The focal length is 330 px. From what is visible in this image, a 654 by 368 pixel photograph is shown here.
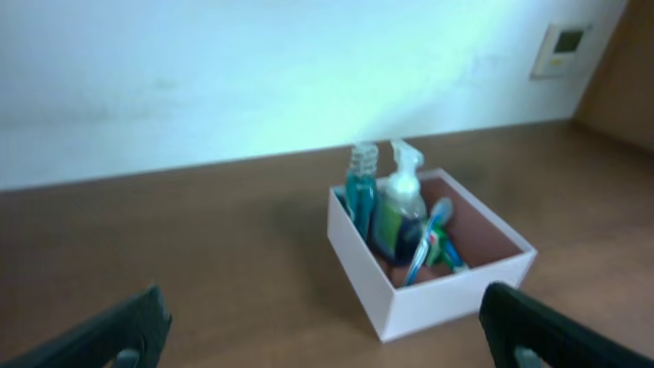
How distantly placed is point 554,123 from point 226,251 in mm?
972

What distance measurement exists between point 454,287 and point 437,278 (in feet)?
0.353

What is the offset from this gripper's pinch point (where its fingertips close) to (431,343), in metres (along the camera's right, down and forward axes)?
(0.121, 0.151, 0.288)

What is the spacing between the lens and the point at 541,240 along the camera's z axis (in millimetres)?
536

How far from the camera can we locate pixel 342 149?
763 mm

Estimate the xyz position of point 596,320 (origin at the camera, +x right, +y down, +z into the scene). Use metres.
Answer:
(0.342, 0.173, 0.418)

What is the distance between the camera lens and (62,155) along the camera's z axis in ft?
1.931

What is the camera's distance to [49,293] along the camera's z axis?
415mm

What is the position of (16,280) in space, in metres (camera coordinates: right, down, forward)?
(-0.408, 0.126, 0.430)

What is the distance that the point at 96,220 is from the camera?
20.91 inches

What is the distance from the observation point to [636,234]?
1.832ft

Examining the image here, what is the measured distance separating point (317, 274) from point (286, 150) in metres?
0.351

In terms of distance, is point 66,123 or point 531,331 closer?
point 531,331

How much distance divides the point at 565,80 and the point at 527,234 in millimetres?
611

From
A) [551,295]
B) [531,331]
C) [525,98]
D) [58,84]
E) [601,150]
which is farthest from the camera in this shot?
[525,98]

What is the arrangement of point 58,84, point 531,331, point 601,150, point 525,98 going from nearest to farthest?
1. point 531,331
2. point 58,84
3. point 601,150
4. point 525,98

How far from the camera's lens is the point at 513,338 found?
0.264 feet

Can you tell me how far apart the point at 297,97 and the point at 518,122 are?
655 millimetres

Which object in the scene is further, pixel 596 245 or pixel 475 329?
pixel 596 245

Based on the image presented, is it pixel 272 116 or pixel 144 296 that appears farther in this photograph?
pixel 272 116

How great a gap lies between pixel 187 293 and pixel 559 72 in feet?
3.339

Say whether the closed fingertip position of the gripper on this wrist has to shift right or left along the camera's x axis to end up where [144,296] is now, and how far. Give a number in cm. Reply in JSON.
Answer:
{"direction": "left", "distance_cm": 4.6}

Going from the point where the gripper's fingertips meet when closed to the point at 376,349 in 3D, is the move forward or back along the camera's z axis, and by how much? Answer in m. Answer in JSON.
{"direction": "forward", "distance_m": 0.280}

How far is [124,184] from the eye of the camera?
61.6cm

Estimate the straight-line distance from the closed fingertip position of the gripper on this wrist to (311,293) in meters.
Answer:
0.356

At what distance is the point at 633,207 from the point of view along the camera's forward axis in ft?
2.043

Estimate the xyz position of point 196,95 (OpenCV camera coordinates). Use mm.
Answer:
(-243, -165, 612)
